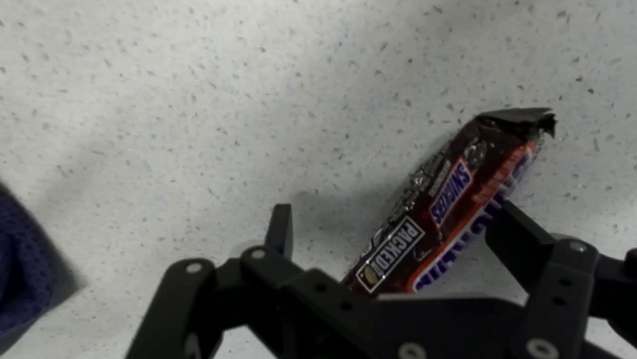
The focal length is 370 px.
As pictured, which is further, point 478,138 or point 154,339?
point 478,138

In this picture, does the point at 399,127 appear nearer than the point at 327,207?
Yes

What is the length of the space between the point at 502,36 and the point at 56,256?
243 millimetres

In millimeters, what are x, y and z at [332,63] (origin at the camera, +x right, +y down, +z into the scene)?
(4, -45, 141)

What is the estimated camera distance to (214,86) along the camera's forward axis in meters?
0.150

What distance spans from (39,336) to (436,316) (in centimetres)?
27.3

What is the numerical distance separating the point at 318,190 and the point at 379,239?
0.035 meters

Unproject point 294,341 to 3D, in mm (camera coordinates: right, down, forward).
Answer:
(-7, 45, 101)

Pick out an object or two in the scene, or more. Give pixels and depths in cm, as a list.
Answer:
- bar (443, 210): 13.4 cm

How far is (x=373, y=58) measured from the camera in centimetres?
13.8

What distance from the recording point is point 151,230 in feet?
0.622

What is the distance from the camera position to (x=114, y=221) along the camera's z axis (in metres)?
0.189

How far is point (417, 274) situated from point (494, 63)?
0.084m

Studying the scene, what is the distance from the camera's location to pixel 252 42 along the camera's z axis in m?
0.141

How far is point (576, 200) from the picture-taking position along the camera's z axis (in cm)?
15.6

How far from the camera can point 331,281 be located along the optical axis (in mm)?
95

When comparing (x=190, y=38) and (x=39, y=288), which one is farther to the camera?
(x=39, y=288)

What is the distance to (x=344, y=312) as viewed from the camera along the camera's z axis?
3.33 inches
